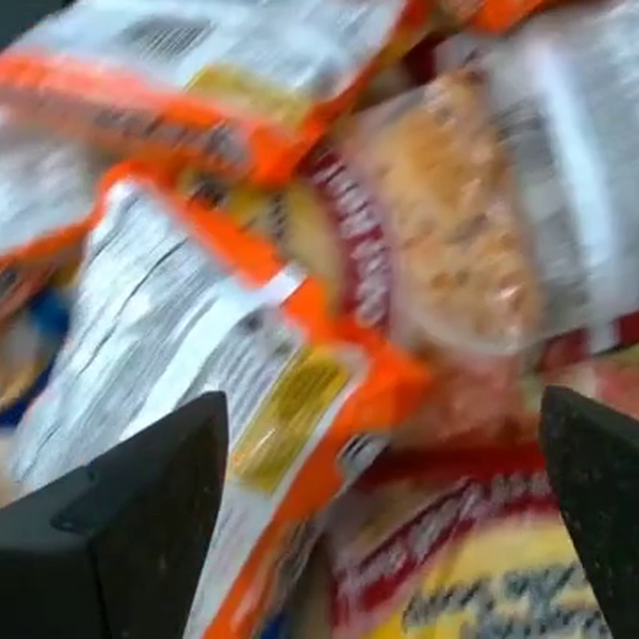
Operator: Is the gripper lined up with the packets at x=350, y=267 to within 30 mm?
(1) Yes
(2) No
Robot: 1
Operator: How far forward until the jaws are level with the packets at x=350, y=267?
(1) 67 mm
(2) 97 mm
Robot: 1
